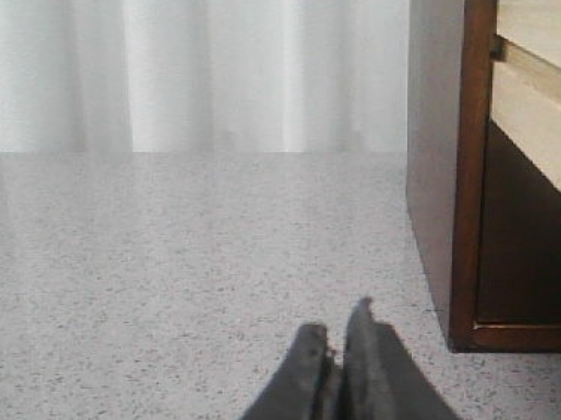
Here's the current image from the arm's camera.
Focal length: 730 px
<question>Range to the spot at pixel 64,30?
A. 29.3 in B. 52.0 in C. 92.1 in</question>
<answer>A</answer>
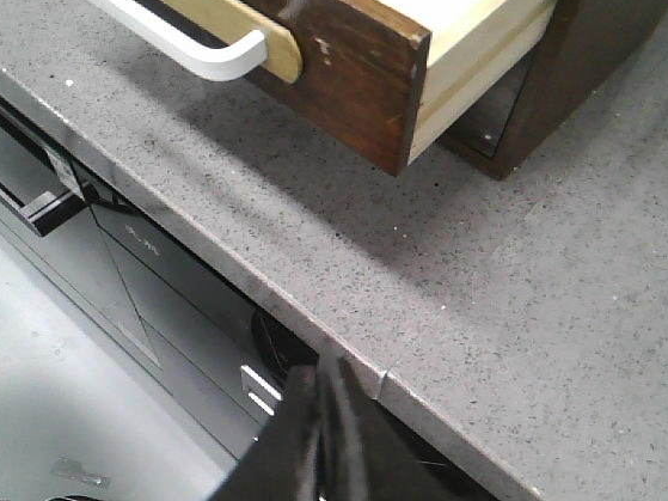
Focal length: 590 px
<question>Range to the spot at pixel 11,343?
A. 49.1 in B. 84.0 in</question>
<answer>A</answer>
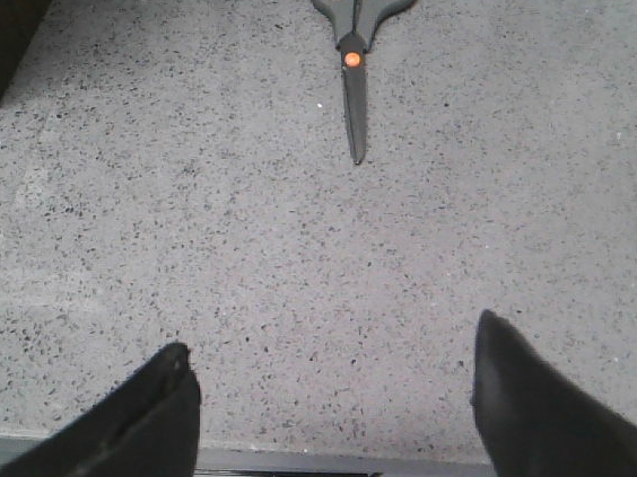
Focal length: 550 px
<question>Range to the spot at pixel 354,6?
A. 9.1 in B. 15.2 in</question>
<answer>B</answer>
